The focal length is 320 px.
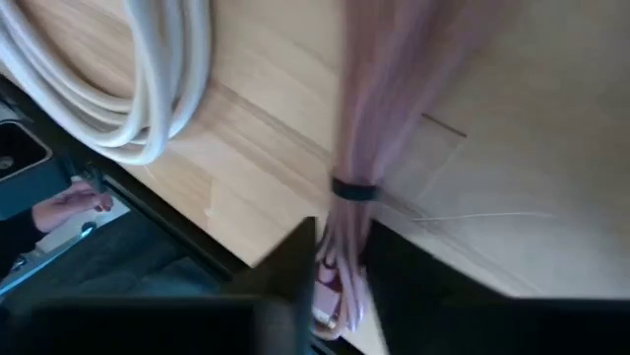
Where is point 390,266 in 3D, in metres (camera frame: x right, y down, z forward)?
(0.019, 0.022, 0.079)

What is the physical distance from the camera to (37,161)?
186 millimetres

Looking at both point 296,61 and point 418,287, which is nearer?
point 418,287

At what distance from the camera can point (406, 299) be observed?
0.07 m

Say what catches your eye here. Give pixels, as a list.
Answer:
- dark tie (353,190)

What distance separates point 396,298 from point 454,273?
0.051 feet

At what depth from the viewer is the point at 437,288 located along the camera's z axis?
6.1 cm

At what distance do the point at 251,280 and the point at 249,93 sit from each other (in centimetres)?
6.1

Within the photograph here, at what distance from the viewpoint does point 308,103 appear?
0.09 metres

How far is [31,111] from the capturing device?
0.649 ft

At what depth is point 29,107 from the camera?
0.645 ft

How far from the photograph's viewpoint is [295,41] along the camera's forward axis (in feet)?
0.28

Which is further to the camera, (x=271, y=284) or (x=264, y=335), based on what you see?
(x=271, y=284)

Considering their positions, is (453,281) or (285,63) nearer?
(453,281)

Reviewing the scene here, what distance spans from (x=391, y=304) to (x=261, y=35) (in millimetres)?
80

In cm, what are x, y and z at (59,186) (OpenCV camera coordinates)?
(-15.7, 0.6, 19.5)

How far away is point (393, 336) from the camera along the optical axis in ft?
0.26
